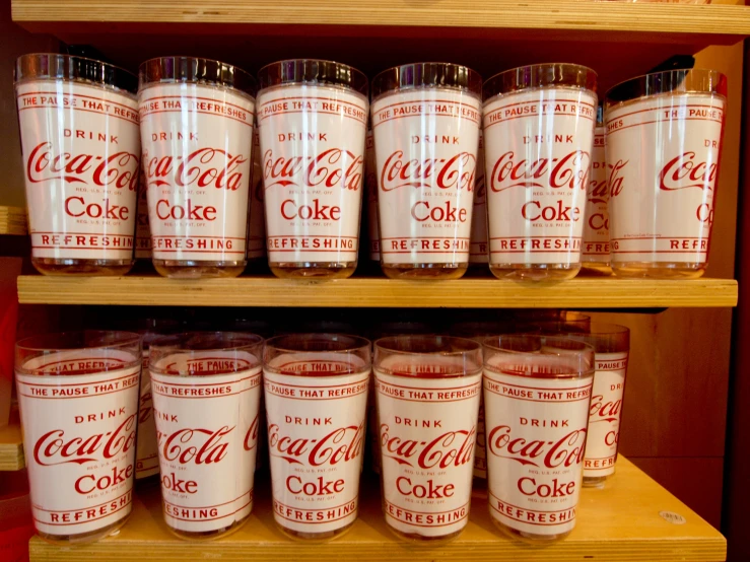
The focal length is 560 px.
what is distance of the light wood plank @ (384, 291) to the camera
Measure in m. ~0.389 meters
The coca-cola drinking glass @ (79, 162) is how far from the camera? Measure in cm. ~37.1 centimeters
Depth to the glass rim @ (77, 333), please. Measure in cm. ~43.6 centimeters
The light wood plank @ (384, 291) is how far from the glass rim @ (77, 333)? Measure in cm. ~24.6 centimeters
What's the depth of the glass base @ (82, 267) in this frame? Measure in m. ~0.383 meters
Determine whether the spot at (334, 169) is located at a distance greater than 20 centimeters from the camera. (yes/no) yes
